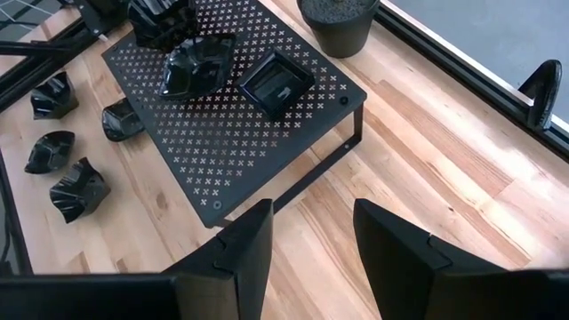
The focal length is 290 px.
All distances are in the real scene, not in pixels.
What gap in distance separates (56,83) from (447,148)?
0.74 meters

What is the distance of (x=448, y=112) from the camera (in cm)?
41.2

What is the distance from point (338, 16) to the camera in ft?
1.35

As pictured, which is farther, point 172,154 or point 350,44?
point 350,44

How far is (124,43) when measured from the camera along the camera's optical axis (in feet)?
1.36

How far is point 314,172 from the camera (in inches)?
16.83

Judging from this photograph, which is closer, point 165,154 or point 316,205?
point 165,154

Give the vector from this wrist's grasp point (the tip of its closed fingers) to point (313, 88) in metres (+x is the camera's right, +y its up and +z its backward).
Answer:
(0.014, 0.098, -0.207)

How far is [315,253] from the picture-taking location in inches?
15.40

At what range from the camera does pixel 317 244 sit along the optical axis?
394 millimetres

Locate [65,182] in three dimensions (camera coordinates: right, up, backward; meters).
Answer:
(-0.380, -0.037, -0.481)

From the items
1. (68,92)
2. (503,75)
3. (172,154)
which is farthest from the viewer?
(503,75)

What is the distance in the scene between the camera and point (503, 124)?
0.39 meters

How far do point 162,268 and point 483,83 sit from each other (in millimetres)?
539

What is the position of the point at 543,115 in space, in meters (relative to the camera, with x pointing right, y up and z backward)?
(0.309, 0.056, -0.349)

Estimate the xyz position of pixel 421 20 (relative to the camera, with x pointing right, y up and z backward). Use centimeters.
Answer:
(66.6, 71.7, -145.4)

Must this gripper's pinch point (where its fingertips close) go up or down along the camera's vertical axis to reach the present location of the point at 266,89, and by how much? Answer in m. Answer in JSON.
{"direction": "up", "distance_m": 0.095}

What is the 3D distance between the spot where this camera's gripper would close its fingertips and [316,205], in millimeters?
307

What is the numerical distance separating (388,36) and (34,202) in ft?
2.31

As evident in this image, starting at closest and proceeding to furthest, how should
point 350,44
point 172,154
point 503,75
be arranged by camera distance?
point 172,154, point 350,44, point 503,75

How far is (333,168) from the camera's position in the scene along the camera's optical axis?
42.4cm

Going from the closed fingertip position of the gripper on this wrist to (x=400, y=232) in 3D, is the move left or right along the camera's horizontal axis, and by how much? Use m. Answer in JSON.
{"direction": "right", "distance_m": 0.018}

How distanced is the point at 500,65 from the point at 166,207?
149.8cm

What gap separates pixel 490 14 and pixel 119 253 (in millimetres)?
1766

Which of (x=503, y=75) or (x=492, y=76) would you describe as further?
(x=503, y=75)

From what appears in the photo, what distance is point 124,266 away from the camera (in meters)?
0.45

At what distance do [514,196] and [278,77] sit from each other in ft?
1.07
